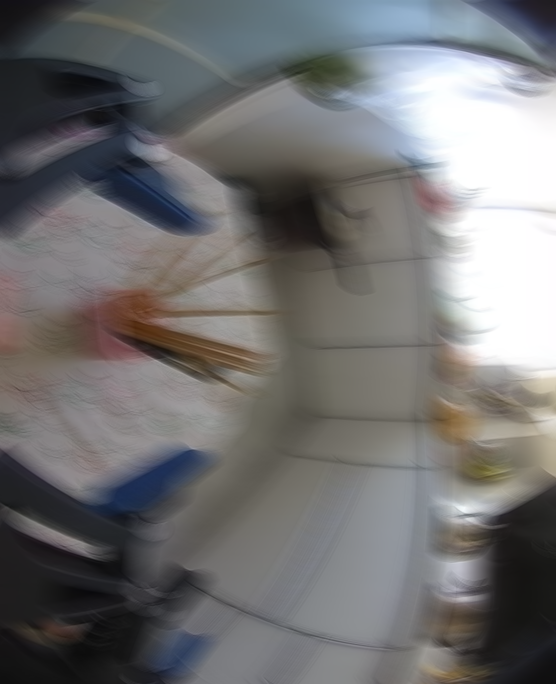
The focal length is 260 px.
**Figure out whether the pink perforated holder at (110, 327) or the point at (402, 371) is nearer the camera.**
Pretty sure it's the pink perforated holder at (110, 327).

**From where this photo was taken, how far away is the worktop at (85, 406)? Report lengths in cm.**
27.5 centimetres.

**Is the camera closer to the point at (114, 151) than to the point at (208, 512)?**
Yes.

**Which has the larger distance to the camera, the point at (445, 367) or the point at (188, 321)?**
The point at (445, 367), it's more distant.

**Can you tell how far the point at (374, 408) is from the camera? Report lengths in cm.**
About 129.8 centimetres.

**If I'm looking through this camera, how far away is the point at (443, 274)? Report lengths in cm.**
144.9 centimetres.

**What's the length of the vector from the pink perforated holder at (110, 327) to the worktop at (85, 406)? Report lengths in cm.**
Estimated: 14.0 centimetres.

